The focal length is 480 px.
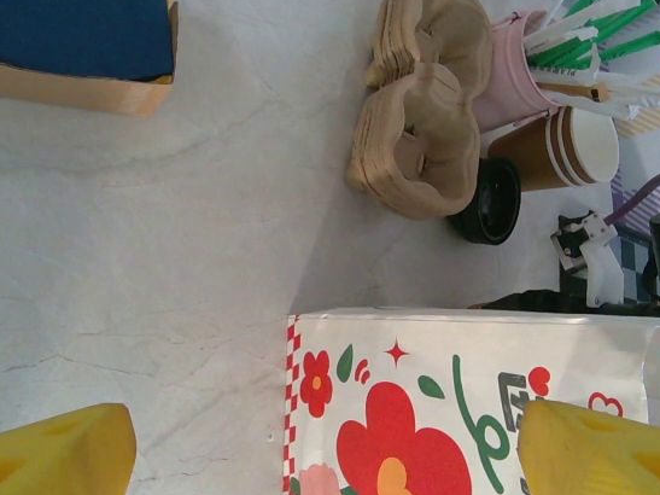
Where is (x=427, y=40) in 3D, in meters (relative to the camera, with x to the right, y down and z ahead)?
(0.093, -0.197, 0.450)

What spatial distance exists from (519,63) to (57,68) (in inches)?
14.45

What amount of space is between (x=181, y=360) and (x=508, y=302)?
26.5 centimetres

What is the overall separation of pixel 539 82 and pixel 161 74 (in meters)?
0.321

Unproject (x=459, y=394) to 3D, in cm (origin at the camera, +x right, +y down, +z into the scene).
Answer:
(6.3, 7.2, 23.3)

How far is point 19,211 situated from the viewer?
0.285m

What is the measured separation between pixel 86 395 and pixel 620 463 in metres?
0.306

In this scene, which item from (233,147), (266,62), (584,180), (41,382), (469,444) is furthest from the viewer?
(584,180)

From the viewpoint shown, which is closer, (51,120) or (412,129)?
(51,120)

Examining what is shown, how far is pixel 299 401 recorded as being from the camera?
1.162ft

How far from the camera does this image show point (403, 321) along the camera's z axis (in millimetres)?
268

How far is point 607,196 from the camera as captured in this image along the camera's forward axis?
724 mm

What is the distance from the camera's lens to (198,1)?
0.371 m

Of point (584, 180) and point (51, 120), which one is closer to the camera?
point (51, 120)

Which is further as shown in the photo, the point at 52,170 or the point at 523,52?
the point at 523,52

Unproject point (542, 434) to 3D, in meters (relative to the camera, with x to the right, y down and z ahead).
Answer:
(0.038, 0.033, 0.085)

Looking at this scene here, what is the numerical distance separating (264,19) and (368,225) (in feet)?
0.660

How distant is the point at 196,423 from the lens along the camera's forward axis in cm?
33.1

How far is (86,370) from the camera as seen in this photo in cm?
29.6

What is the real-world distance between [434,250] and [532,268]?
0.569 feet

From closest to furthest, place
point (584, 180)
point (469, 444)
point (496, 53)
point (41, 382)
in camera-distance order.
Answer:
1. point (469, 444)
2. point (41, 382)
3. point (496, 53)
4. point (584, 180)

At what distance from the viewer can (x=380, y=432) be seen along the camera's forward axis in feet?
0.902

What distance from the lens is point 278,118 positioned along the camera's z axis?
40.0cm
